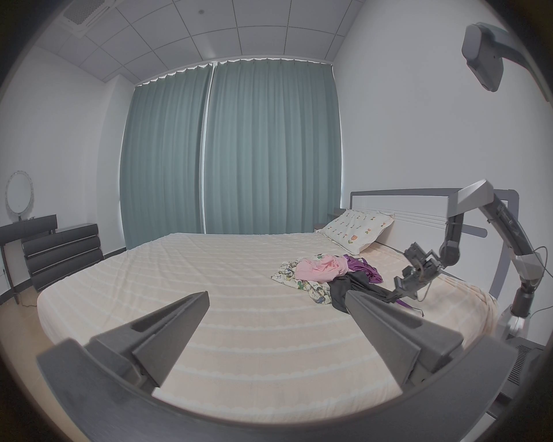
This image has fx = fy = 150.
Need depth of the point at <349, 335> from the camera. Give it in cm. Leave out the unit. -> 32.7
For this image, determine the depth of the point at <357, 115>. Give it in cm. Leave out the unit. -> 129.0
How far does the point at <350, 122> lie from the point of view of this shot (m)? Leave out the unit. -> 1.437
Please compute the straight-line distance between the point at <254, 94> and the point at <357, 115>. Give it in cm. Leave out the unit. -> 133.2
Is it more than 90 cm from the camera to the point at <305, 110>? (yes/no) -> yes
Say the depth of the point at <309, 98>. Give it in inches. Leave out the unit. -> 64.9
